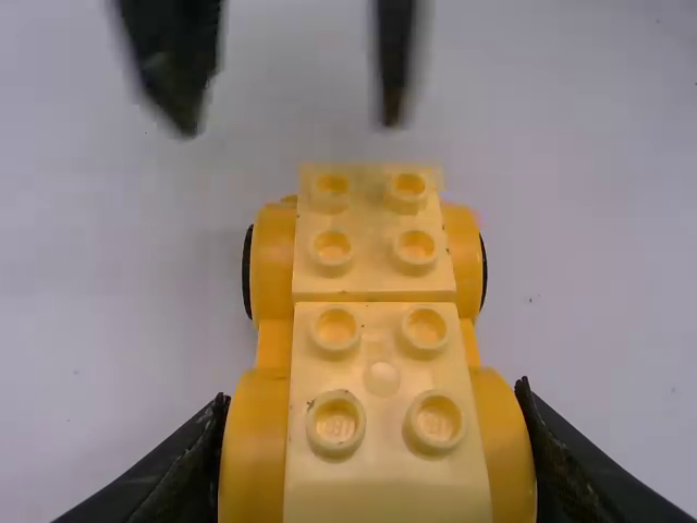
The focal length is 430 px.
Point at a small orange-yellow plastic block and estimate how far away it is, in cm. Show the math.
Location: (383, 449)
Edges: (289, 412), (475, 412)
Apparent size = 475 - 289 = 186 px
Physical size: about 3.1 cm
Depth = focal length * physical size / apparent size = 430 * 3.1 / 186 = 7.2 cm
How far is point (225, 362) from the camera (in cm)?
11.7
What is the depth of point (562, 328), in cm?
12.7
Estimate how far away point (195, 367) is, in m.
0.116
